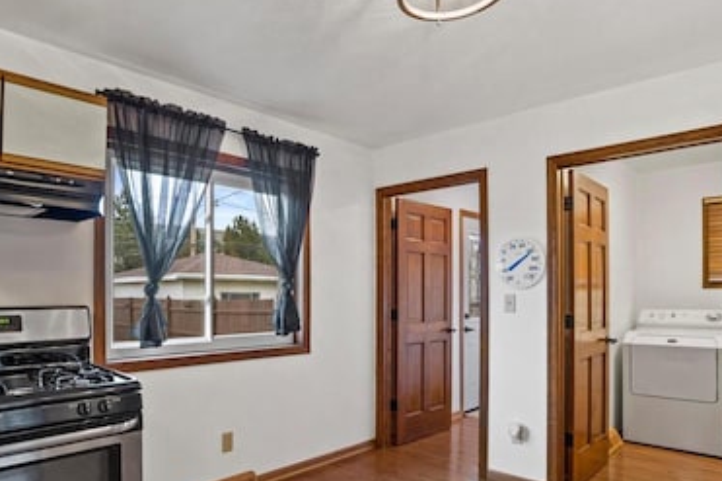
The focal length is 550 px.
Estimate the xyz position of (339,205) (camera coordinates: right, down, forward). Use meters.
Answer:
(-0.19, -0.26, 4.29)

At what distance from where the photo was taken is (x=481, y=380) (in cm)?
385

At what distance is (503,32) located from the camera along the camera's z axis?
105 inches

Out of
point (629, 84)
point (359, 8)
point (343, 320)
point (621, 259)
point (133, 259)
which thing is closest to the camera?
point (359, 8)

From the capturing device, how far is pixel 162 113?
9.68 feet

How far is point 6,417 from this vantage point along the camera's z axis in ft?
5.68

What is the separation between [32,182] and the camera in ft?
6.97

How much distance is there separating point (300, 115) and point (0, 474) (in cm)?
274

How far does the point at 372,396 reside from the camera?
14.6ft

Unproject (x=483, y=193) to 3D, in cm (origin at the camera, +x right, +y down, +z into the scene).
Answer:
(82, -31, 397)

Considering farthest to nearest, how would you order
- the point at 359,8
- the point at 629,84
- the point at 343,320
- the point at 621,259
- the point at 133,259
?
the point at 621,259 > the point at 343,320 > the point at 629,84 > the point at 133,259 > the point at 359,8

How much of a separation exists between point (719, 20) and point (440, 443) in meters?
3.38

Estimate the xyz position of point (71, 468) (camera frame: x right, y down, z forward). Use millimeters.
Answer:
(-1103, 865, 1900)

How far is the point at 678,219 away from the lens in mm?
5353

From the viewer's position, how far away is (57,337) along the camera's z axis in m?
2.43

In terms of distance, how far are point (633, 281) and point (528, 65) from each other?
3.19m

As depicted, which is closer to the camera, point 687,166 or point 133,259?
point 133,259

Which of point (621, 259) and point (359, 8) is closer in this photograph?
point (359, 8)

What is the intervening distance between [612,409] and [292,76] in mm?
3874

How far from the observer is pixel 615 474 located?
3.95m

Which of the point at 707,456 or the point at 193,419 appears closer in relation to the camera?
the point at 193,419

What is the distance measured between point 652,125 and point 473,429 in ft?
9.79

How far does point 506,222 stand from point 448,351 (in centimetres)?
180
